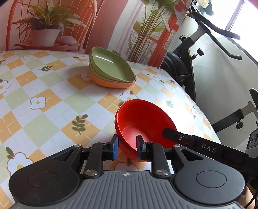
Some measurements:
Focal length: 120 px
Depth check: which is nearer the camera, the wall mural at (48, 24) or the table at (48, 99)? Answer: The table.
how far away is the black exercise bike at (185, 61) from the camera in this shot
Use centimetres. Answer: 73.2 cm.
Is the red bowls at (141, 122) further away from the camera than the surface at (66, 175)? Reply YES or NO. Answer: YES.
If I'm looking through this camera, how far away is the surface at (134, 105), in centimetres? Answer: 21.1 cm.
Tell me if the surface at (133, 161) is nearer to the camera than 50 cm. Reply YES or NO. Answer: YES.
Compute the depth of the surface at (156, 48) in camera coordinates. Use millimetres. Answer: 675 mm.
